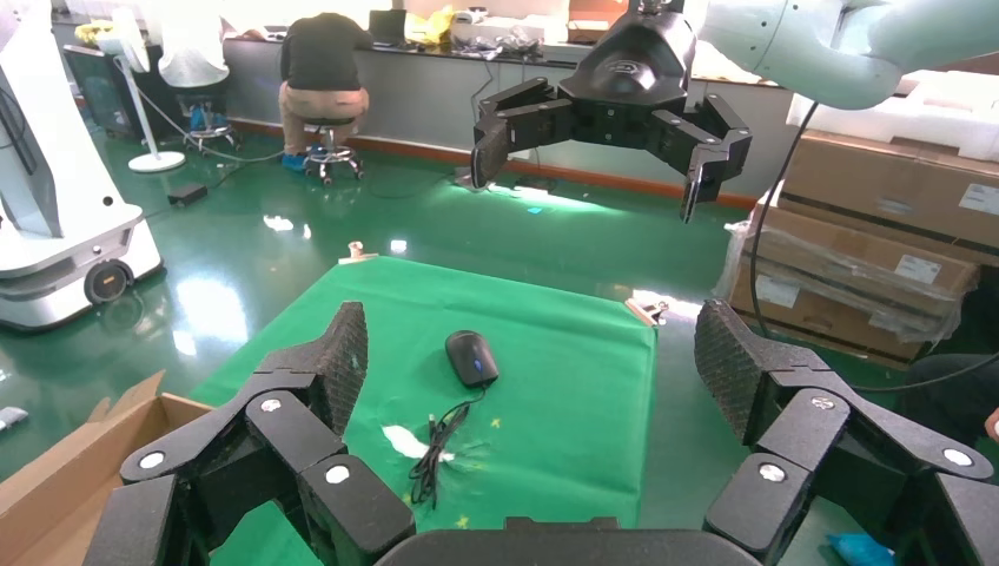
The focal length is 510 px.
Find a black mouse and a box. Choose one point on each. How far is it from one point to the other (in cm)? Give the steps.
Black mouse: at (472, 356), depth ≈ 70.1 cm
Box: at (72, 461), depth ≈ 52.0 cm
Difference across the image ≈ 41.0 cm
Depth difference = 70.1 − 52.0 = 18.1 cm
Straight-line distance = √(difference across the image² + depth difference²) = √(41.0² + 18.1²) = 44.8 cm
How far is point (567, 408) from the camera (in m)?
0.668
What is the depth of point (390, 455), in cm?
59.7
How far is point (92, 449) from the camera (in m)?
0.537
